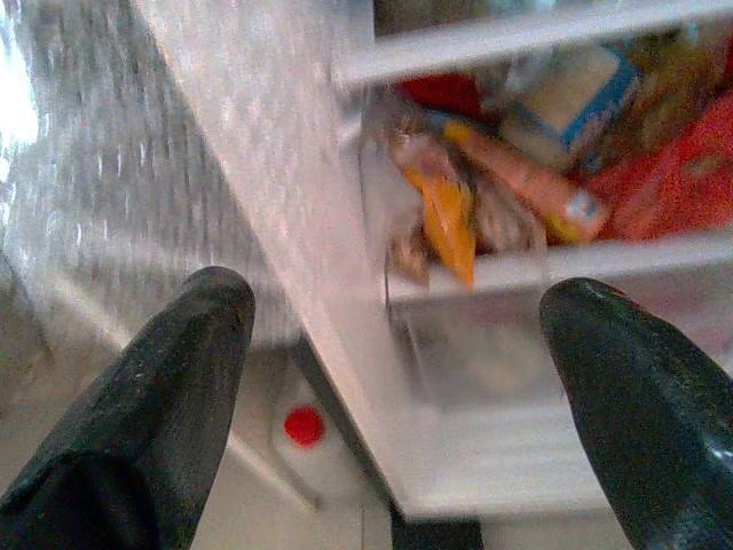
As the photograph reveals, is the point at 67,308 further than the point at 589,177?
No

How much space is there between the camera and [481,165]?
42.9cm

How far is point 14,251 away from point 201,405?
0.526 ft

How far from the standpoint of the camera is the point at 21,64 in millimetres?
139

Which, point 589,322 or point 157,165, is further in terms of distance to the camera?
point 157,165

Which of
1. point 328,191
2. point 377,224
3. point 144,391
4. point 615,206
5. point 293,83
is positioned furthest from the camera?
point 615,206

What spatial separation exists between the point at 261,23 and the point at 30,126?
0.281 ft

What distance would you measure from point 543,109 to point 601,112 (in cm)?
4.9

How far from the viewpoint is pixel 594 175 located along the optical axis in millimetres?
433

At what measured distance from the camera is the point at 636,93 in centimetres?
40.3

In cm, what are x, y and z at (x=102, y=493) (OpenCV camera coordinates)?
(-3.3, 2.7, 5.7)

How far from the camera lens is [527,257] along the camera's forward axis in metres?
0.43

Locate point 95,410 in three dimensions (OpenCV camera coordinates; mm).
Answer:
(-35, 18, 59)

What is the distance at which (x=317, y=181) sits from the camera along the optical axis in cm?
23.2

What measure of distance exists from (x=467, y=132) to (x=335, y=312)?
0.845 ft

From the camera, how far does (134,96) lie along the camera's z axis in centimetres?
14.4

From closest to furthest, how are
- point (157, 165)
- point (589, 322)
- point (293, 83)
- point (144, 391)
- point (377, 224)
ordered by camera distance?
point (144, 391), point (589, 322), point (157, 165), point (293, 83), point (377, 224)

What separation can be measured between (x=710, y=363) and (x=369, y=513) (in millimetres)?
621

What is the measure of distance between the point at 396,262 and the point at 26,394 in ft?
3.11

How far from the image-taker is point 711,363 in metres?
0.07

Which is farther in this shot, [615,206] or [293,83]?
[615,206]

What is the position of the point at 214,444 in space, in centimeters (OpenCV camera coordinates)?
(-2.7, 2.9, 7.9)

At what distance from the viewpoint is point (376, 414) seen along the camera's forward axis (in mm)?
354
